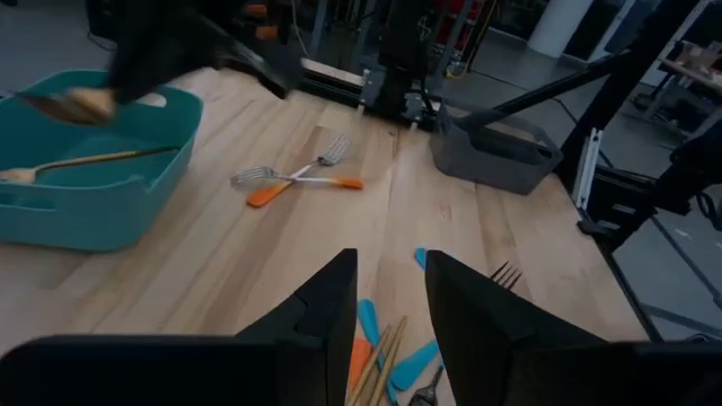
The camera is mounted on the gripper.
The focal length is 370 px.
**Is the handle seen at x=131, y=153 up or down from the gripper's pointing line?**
Go down.

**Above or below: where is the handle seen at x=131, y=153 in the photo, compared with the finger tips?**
In the photo, the handle seen at x=131, y=153 is above the finger tips.

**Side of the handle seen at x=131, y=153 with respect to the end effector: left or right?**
From what I can see, left.

